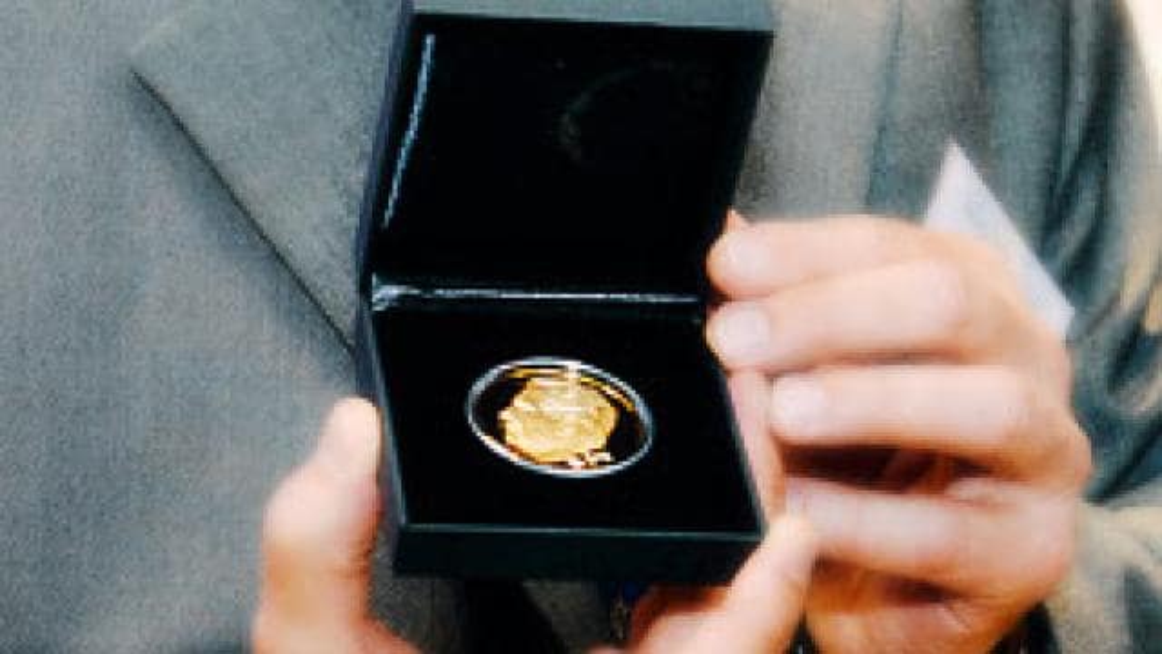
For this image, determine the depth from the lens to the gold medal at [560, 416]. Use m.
0.573 meters
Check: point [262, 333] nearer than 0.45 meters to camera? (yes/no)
no
